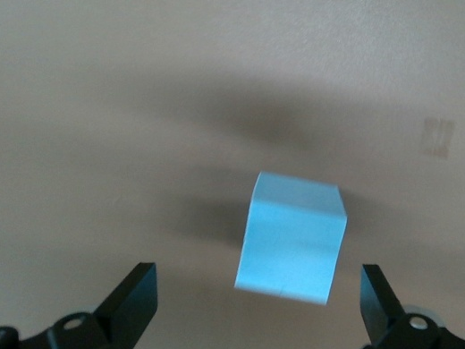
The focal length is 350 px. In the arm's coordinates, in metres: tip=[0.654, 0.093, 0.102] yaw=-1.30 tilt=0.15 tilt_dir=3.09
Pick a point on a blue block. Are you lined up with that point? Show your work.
Blue block: pixel (290, 236)
Where the gripper would land: (270, 213)
Gap right in the picture ≈ 0.013 m
Gap up in the picture ≈ -0.016 m
Picture right, in the arm's axes = (cos(yaw), sin(yaw)) = (cos(-1.30), sin(-1.30)) = (0.267, -0.964)
Picture up, in the arm's axes = (-sin(yaw), cos(yaw)) = (0.964, 0.267)
Move = gap right × picture right + gap up × picture up = 0.013 × (0.267, -0.964) + (-0.016) × (0.964, 0.267) = (-0.012, -0.017) m
Goal = tip + move = (0.654, 0.093) + (-0.012, -0.017) = (0.642, 0.076) m
Distance to move = √((-0.012)² + (-0.017)²) = 0.021 m
Lined up (within 0.02 m)? 0.021 ≥ 0.02, so no
